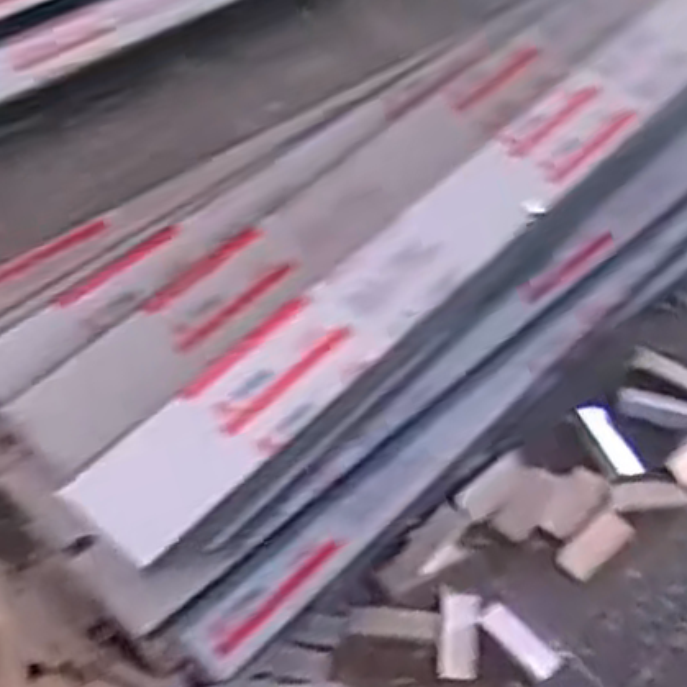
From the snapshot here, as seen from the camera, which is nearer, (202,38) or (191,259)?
(191,259)

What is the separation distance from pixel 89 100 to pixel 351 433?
22.08 inches

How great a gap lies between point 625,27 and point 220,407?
511 mm

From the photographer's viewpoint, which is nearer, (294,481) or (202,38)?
(294,481)

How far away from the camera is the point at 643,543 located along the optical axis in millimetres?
937

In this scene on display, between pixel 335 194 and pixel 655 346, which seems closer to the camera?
pixel 335 194

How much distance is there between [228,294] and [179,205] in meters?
0.115

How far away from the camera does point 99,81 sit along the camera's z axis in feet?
3.986

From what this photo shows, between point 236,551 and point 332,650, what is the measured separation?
144 millimetres

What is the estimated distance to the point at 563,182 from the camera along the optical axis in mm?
848

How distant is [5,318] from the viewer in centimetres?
83.4

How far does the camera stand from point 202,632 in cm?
76.5

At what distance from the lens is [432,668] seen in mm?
858

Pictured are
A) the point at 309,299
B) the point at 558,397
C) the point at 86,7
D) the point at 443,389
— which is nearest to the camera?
the point at 309,299

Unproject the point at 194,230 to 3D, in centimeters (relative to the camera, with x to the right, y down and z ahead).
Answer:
(-10.9, -8.3, 87.3)

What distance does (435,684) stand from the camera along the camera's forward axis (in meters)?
0.854

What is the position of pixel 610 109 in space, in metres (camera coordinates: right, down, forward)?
(0.204, -0.180, 0.886)

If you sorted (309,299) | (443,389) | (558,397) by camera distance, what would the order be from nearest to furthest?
(309,299), (443,389), (558,397)

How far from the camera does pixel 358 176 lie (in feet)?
3.004

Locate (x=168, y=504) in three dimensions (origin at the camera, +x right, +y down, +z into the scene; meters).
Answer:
(-0.100, 0.092, 0.689)

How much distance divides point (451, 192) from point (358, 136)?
106mm

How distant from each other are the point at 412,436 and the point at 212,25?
2.024 feet

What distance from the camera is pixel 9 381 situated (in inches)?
32.44
